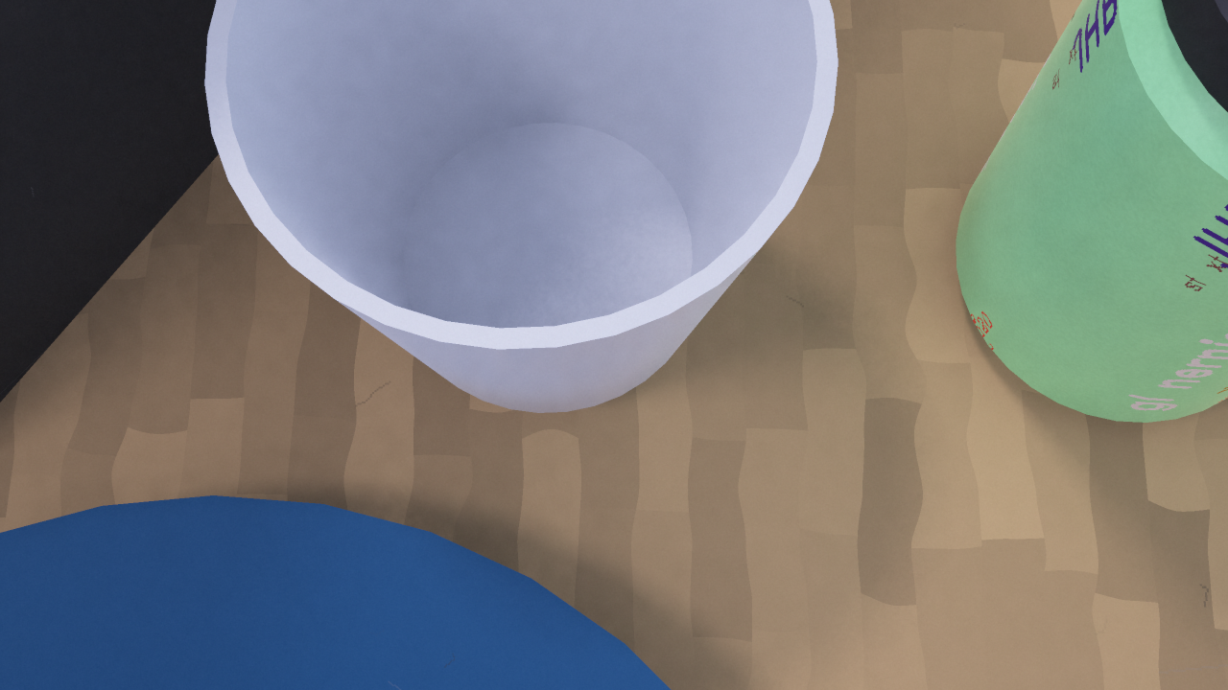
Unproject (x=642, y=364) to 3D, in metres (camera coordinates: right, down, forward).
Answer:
(0.005, 0.003, 0.234)

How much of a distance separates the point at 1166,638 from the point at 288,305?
180mm

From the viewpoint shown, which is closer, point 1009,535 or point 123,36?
point 123,36

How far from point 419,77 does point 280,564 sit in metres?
0.092

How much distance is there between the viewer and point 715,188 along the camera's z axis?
0.257 m

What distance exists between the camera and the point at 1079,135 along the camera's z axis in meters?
0.203

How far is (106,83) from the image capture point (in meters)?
0.240

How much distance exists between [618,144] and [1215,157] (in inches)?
5.17

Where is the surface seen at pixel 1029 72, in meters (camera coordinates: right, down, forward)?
(0.088, -0.058, 0.293)

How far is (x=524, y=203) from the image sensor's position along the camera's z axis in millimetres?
279

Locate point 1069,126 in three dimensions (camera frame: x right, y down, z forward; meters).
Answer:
(0.068, -0.032, 0.206)

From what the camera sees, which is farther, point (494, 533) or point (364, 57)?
point (494, 533)

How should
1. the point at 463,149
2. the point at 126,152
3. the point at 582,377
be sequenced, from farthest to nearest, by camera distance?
the point at 463,149, the point at 126,152, the point at 582,377

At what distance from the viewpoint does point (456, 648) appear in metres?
0.239

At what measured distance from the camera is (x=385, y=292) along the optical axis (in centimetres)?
25.0

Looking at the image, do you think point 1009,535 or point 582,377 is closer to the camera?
point 582,377

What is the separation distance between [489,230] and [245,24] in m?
0.082

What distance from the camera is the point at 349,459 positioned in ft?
0.876

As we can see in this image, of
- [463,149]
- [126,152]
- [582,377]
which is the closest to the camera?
[582,377]

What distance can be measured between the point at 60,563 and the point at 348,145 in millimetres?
88

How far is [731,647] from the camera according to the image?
0.841 ft

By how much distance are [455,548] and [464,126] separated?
0.088m

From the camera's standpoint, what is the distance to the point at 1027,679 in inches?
10.02
